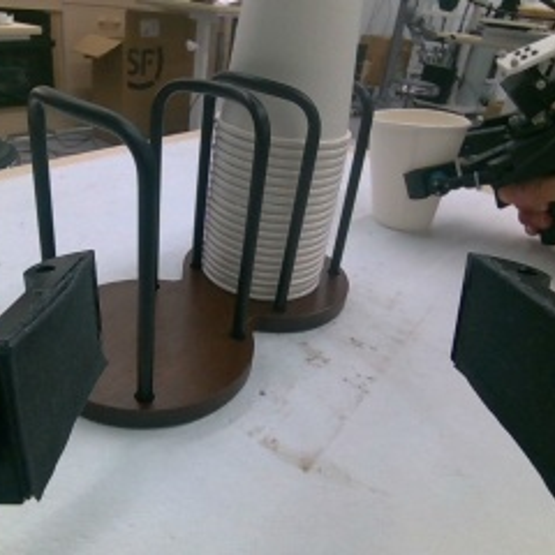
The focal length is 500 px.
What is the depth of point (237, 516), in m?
0.180
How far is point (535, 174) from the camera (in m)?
0.376
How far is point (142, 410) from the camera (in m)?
0.207
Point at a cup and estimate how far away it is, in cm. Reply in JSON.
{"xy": [415, 135], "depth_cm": 40.1}
